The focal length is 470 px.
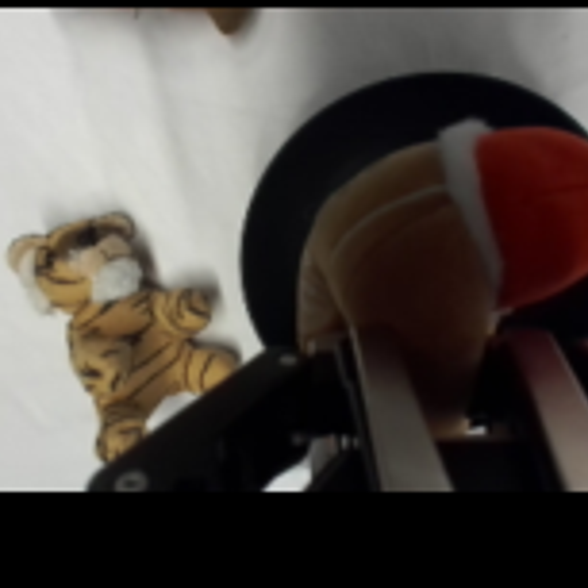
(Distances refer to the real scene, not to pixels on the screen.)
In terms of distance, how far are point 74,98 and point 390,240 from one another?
0.235m

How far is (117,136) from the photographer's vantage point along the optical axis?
0.268m

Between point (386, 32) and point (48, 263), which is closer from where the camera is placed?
point (386, 32)

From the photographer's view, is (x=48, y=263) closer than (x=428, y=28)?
No

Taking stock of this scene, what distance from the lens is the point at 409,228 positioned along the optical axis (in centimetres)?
11.3

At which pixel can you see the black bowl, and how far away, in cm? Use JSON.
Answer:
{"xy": [294, 205], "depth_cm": 23.8}

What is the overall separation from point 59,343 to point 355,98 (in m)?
0.260

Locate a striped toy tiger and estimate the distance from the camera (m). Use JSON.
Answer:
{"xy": [121, 320], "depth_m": 0.272}

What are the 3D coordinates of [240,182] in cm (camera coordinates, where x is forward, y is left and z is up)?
(26.8, 3.2, 6.6)

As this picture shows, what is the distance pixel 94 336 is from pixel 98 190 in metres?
0.090

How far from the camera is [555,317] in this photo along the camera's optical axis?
0.733 feet

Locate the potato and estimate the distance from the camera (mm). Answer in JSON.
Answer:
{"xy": [420, 251], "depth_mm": 113}

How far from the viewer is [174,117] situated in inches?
10.21

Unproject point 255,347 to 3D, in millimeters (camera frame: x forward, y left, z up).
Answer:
(307, 25, -35)

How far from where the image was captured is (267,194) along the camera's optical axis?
21.1cm

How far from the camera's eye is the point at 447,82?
0.185 m

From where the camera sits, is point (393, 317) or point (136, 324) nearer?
point (393, 317)

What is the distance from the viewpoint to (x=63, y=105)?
0.869 ft

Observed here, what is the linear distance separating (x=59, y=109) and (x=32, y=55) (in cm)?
3.2

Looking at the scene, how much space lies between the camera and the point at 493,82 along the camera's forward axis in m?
0.178
